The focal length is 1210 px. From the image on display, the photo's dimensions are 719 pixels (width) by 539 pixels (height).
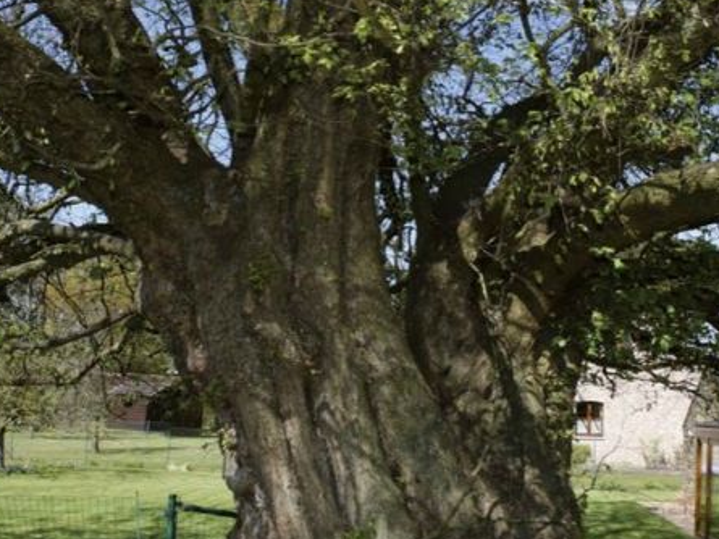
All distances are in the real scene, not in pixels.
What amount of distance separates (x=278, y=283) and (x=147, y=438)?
4972 centimetres

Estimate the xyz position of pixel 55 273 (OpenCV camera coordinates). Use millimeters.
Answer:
(-2743, 36, 10940)

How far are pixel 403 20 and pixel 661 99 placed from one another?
167cm

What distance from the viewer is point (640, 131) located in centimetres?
763

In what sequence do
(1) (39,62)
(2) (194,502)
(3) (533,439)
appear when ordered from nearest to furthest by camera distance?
(1) (39,62), (3) (533,439), (2) (194,502)

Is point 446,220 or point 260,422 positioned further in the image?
point 446,220

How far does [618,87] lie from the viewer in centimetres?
730

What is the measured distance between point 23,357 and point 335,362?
4758mm

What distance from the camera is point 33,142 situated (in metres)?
7.36

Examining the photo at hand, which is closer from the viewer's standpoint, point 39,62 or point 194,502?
point 39,62

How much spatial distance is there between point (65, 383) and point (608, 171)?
5929 millimetres

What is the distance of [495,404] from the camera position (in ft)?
27.2

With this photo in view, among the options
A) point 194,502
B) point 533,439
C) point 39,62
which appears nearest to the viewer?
point 39,62

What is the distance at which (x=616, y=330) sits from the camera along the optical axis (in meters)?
8.75

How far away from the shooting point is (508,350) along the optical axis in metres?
8.66

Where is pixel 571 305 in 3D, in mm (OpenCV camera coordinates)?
(1540, 264, 8792)

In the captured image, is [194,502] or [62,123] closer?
[62,123]

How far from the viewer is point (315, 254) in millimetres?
7837

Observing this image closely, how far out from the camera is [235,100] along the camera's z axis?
27.8ft

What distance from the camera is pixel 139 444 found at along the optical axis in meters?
53.0

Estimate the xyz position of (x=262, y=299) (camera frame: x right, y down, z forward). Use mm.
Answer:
(-610, 188, 7617)

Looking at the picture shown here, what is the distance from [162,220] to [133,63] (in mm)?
1040

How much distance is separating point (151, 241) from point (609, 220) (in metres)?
2.95
